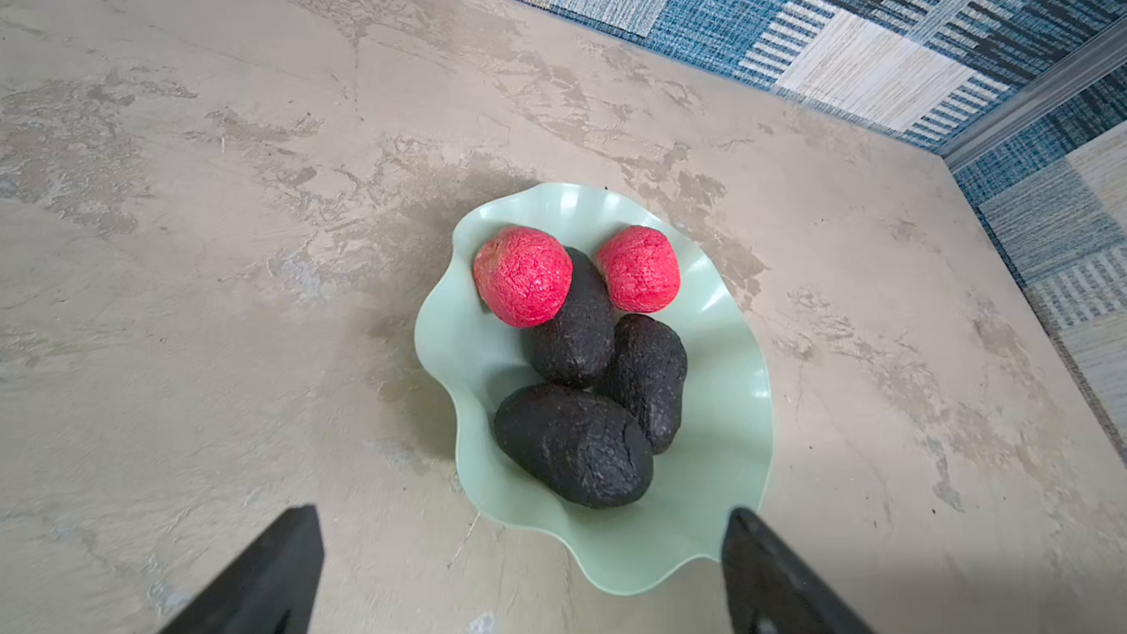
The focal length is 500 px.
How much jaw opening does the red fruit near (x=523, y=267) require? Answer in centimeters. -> 5.6
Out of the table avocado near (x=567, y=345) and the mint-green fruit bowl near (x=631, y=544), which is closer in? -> mint-green fruit bowl
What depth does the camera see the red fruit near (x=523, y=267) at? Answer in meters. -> 0.288
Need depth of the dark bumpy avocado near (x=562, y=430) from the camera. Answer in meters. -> 0.268
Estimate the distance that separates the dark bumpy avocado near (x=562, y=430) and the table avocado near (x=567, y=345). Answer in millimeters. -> 49
